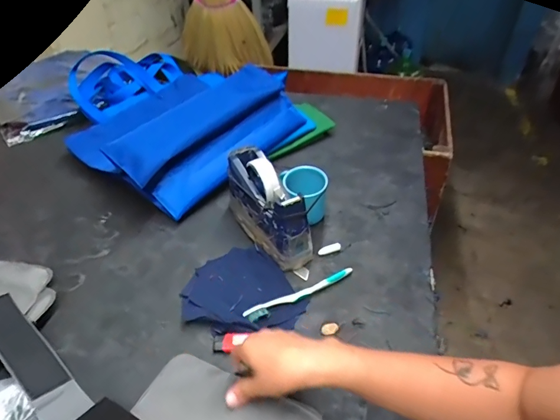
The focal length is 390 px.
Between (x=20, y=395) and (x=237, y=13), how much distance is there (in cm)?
153.5

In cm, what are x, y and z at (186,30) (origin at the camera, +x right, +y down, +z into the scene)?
(-41.7, -79.9, 173.7)

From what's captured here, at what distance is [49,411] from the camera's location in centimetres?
43.7

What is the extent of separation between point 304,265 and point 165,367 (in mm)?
248

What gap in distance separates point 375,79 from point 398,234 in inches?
43.85

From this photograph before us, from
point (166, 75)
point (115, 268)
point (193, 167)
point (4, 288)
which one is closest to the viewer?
point (4, 288)

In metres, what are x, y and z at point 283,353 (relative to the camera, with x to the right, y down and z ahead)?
(0.004, 0.144, 0.392)

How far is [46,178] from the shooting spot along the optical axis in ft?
2.641

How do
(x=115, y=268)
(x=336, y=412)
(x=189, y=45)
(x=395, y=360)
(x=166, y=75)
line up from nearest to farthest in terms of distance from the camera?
(x=395, y=360) < (x=336, y=412) < (x=115, y=268) < (x=166, y=75) < (x=189, y=45)

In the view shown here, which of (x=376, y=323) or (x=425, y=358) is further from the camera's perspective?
(x=376, y=323)

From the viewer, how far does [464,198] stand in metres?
2.066

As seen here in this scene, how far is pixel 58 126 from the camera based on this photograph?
0.977 metres

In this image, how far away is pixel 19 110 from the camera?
0.981 metres

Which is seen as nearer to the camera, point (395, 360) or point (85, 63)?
point (395, 360)

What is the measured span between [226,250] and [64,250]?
0.273 metres

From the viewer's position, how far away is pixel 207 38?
1709 mm

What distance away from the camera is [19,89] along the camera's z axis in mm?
1070

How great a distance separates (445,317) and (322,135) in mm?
930

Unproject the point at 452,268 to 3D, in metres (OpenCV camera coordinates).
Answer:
(0.680, 0.232, 1.541)

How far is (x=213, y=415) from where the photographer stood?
420 mm

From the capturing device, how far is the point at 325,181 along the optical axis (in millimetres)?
658

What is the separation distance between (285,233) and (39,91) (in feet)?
2.866
